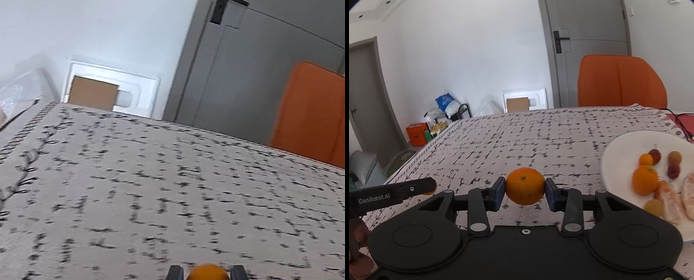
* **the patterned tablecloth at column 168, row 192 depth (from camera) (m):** 0.31
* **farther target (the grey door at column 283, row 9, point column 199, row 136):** grey door at column 283, row 9
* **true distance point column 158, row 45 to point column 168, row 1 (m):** 0.23
